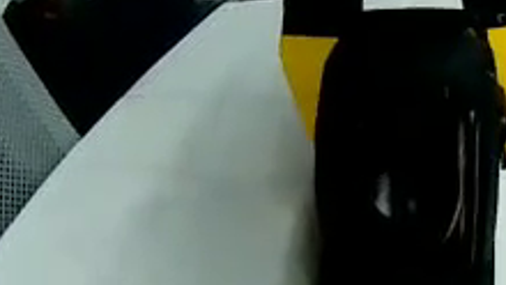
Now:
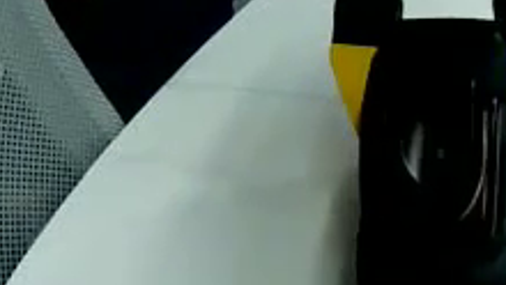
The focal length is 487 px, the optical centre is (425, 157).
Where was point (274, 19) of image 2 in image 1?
[236, 30]
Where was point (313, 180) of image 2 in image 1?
[273, 188]
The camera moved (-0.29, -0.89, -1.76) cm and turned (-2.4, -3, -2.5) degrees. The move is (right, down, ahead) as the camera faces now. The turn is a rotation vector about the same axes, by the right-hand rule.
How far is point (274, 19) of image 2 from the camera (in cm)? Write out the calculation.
Match in image 1: (236, 30)
Lens distortion: too large to triangulate
Depth by eye: about 38.5 cm
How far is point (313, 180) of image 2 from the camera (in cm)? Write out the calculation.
Match in image 1: (273, 188)
Lens distortion: too large to triangulate
Depth by eye: about 22.5 cm
